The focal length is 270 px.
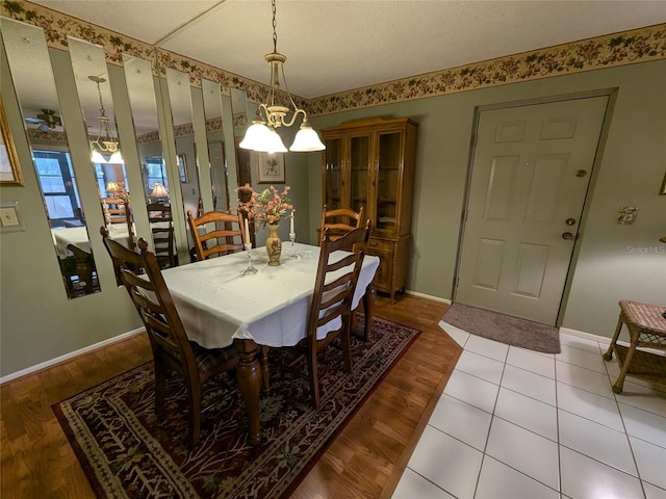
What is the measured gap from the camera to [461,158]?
269 cm

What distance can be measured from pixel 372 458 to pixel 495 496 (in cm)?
54

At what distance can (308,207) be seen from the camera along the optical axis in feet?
12.6

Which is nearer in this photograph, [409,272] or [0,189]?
[0,189]

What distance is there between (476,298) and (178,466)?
9.26 ft

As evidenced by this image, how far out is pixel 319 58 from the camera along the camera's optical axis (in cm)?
232

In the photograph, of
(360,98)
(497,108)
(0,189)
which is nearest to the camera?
(0,189)

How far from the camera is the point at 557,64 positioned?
2.15 meters

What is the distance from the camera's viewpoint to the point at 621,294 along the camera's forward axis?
218 centimetres

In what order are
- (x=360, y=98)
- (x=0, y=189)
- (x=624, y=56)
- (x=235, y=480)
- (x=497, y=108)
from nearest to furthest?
(x=235, y=480) → (x=0, y=189) → (x=624, y=56) → (x=497, y=108) → (x=360, y=98)

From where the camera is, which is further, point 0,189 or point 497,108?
point 497,108

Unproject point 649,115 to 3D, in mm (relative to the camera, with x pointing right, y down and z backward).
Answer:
(2226, -939, -1927)

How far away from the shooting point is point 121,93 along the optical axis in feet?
6.64

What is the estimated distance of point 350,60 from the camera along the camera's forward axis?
2361 mm

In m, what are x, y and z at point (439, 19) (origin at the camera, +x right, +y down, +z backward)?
(0.68, -1.47, -1.75)

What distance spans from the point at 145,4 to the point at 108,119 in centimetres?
81

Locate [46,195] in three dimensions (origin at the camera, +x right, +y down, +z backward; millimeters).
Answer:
(-1888, -353, -1807)

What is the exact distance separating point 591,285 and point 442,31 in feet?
7.56

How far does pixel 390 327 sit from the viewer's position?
2.52 meters

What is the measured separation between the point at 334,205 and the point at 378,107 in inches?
46.6

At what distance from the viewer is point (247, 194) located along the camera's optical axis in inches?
116

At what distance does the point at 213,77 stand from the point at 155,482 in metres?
2.98
